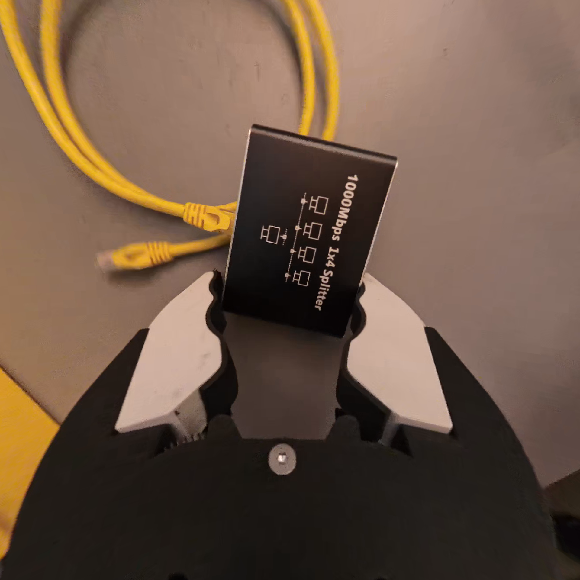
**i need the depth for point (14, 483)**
About 4.8 inches

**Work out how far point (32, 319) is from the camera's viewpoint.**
About 5.8 inches

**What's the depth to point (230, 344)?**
About 6.0 inches

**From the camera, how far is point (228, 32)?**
About 4.9 inches

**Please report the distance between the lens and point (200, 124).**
About 5.2 inches

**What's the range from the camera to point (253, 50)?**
About 4.9 inches

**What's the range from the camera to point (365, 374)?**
About 2.8 inches

